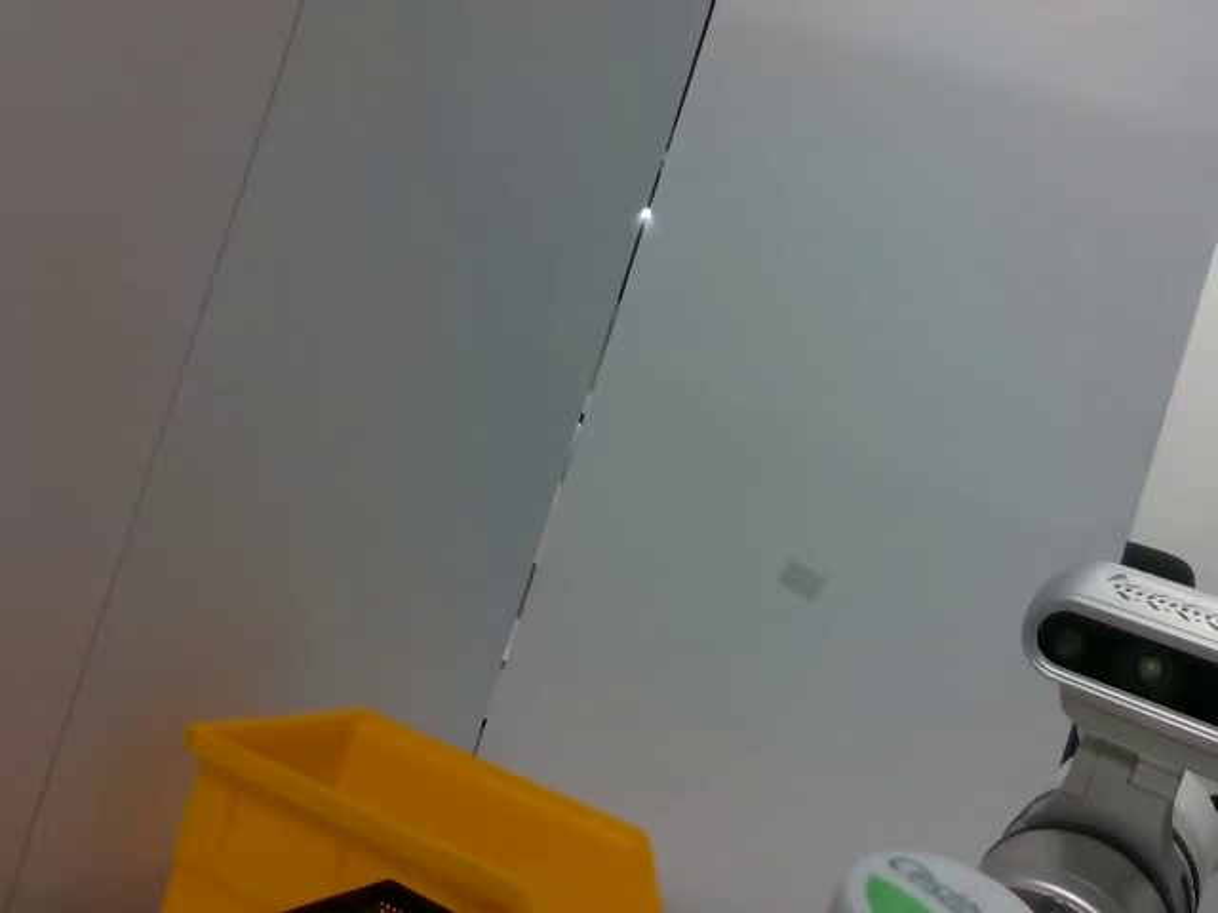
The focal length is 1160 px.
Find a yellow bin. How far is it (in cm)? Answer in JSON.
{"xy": [314, 807], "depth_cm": 49.7}
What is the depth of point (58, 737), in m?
0.52
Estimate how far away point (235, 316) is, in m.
0.55
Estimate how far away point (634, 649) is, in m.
0.86
